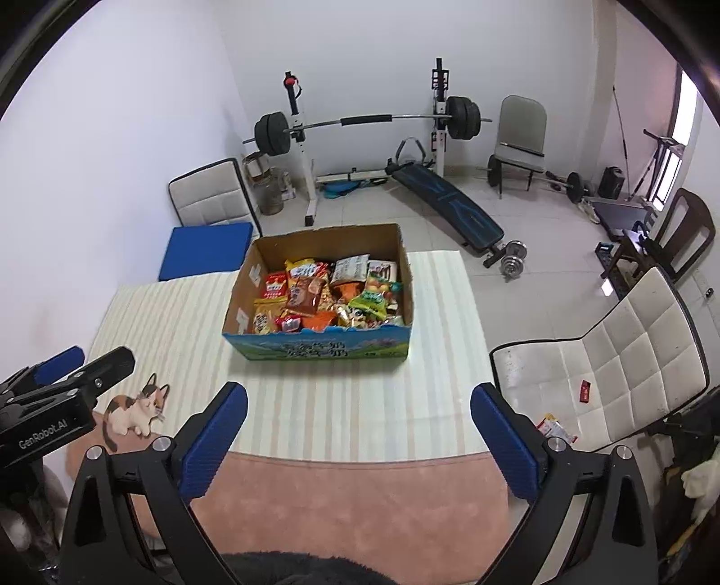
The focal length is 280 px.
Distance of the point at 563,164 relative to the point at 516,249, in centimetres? The real-world distance between the point at 516,249 and the point at 563,164 is approximately 128.4 cm.
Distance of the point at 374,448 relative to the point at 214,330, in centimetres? The real-world distance between the point at 214,330 and the point at 374,448 is approximately 43.4 cm.
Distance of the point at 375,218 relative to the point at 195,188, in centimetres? The real-world distance between the point at 195,188 and the point at 375,218 is approximately 116.9 cm.
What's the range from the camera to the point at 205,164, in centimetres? The point at 205,164 has a depth from the camera of 126.8 cm.
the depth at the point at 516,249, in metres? From where the picture was taken, the point at 516,249 is about 1.421 m away.
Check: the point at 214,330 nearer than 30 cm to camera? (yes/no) No.
